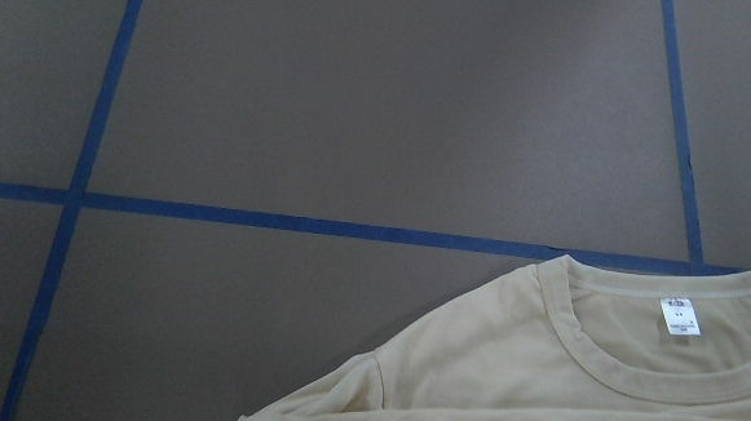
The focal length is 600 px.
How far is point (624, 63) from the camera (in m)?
0.450
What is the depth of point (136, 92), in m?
0.400
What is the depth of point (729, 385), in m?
0.367
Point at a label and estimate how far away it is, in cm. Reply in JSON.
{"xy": [679, 313], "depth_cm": 38.0}
